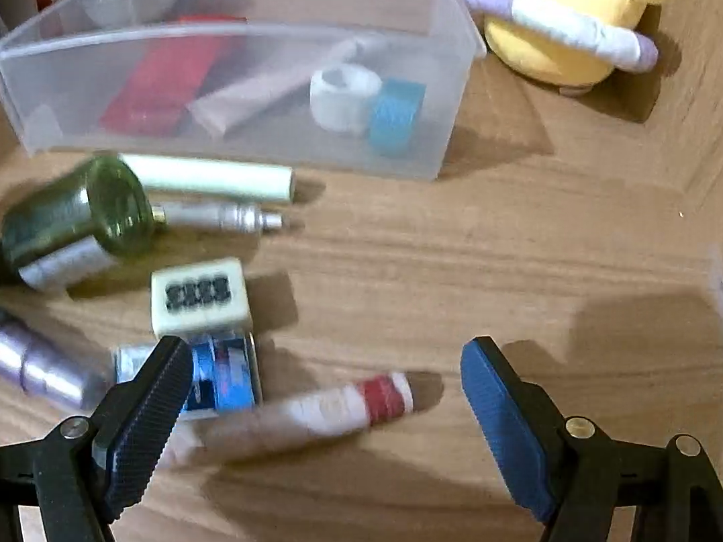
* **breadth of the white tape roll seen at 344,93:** 2.8 cm
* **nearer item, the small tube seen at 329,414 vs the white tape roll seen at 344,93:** the small tube
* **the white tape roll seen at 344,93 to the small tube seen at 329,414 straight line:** 12.6 cm
